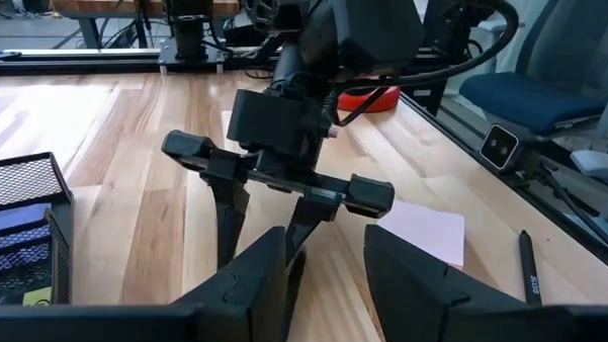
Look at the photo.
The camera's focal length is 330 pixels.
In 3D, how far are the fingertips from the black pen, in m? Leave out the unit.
0.253
